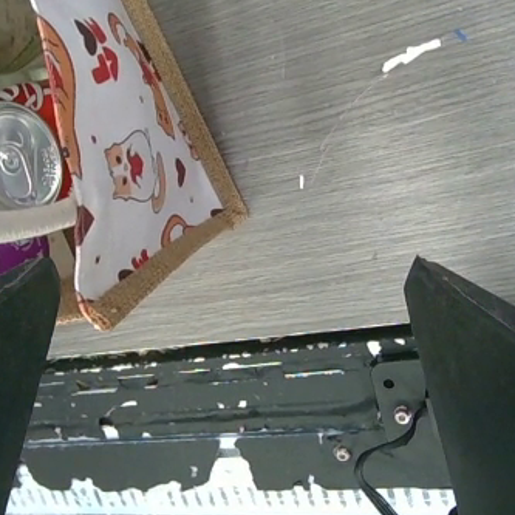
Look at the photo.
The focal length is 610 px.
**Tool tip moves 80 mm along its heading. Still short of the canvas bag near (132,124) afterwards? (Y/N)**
Y

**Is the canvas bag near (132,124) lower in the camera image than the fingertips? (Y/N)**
N

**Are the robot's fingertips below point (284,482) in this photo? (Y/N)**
N

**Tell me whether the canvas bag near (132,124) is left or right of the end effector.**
Left

